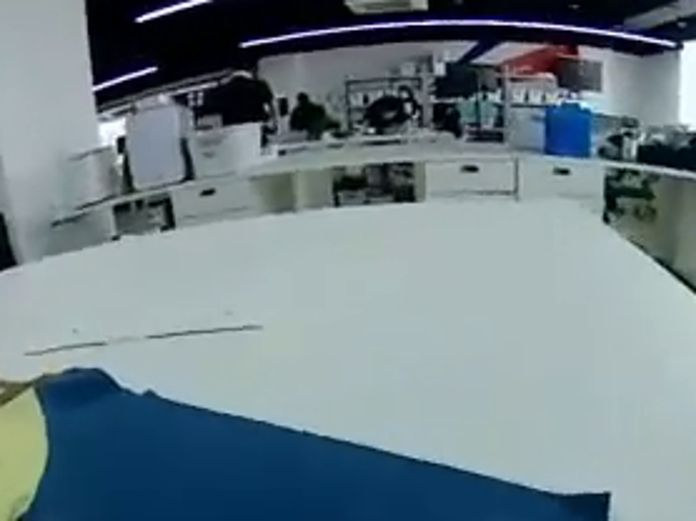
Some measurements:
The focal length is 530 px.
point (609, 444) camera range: 9.5 in
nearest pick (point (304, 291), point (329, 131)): point (304, 291)
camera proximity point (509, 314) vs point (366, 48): point (509, 314)
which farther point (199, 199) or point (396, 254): point (199, 199)
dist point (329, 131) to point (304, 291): 196.6 in
